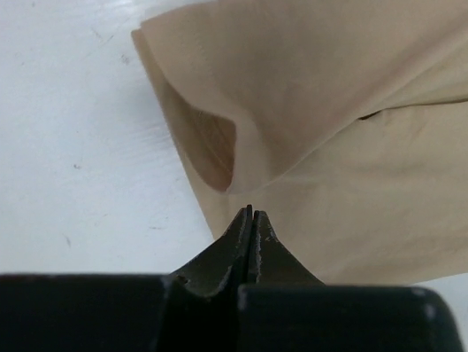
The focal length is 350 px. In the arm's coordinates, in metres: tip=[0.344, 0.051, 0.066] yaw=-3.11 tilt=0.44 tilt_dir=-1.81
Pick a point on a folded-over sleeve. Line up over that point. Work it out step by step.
Folded-over sleeve: at (264, 69)
Going straight down, the gripper lands at: (249, 179)
Offset right in the picture ≈ 0.009 m
Offset up in the picture ≈ 0.054 m
Picture right, in the arm's axes = (cos(yaw), sin(yaw)) = (cos(-3.11), sin(-3.11)) = (-1.000, -0.032)
Picture up, in the arm's axes = (-sin(yaw), cos(yaw)) = (0.032, -1.000)
Move = offset right × picture right + offset up × picture up = 0.009 × (-1.000, -0.032) + 0.054 × (0.032, -1.000) = (-0.007, -0.054) m
Goal = tip + move = (0.344, 0.051) + (-0.007, -0.054) = (0.337, -0.003) m
Distance to move = √((-0.007)² + (-0.054)²) = 0.054 m
Lined up before moving (within 0.02 m)? 0.054 ≥ 0.02, so no
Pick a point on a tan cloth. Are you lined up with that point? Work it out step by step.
Tan cloth: at (433, 187)
Going straight down, the gripper lands at: (249, 179)
Offset right in the picture ≈ 0.117 m
Offset up in the picture ≈ -0.021 m
Picture right, in the arm's axes = (cos(yaw), sin(yaw)) = (cos(-3.11), sin(-3.11)) = (-1.000, -0.032)
Picture up, in the arm's axes = (-sin(yaw), cos(yaw)) = (0.032, -1.000)
Move = offset right × picture right + offset up × picture up = 0.117 × (-1.000, -0.032) + (-0.021) × (0.032, -1.000) = (-0.118, 0.017) m
Goal = tip + move = (0.344, 0.051) + (-0.118, 0.017) = (0.226, 0.068) m
Distance to move = √((-0.118)² + 0.017²) = 0.119 m
Lined up (within 0.02 m)? 0.119 ≥ 0.02, so no
